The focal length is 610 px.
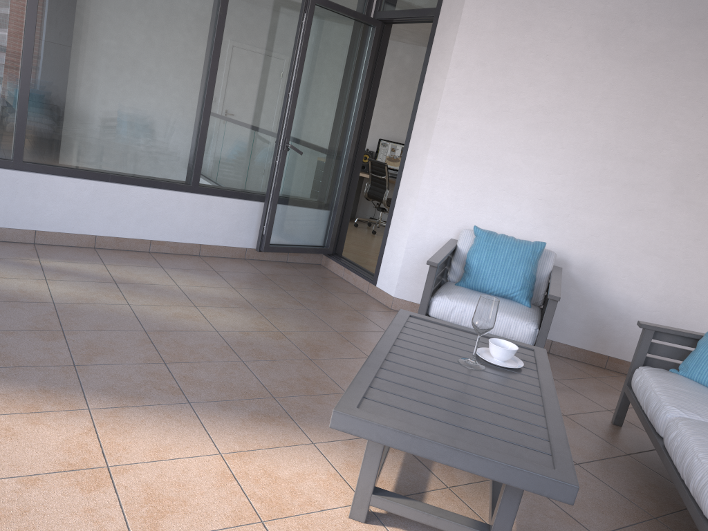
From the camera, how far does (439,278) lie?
4.19 m

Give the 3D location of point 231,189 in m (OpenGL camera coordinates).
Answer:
(-1.01, 0.62, -5.03)

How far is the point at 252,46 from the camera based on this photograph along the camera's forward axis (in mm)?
4772

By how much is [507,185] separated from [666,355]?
159 centimetres

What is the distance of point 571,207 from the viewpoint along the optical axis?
4.28 metres

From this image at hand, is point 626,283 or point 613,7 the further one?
point 626,283

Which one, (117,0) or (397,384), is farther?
(117,0)

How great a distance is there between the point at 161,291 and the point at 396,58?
20.8 feet

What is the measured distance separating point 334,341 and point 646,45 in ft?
9.15

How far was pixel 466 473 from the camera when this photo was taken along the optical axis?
2549 millimetres

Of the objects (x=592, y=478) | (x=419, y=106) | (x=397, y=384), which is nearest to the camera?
(x=397, y=384)

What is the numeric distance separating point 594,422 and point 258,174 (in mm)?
3182

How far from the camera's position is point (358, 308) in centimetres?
452

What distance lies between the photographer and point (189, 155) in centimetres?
477

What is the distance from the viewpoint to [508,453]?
1.78 m

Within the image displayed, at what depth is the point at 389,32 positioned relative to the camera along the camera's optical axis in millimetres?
5215

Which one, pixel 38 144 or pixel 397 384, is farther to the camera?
pixel 38 144

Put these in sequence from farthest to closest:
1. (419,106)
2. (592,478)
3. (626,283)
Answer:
(419,106) → (626,283) → (592,478)

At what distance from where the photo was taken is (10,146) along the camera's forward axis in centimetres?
414

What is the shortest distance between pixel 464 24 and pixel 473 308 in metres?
1.99

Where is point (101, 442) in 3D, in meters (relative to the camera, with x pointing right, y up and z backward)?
(-0.90, -0.64, -2.20)

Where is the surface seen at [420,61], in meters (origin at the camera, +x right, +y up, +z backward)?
(0.98, 3.00, -9.00)

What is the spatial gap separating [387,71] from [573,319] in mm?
5860
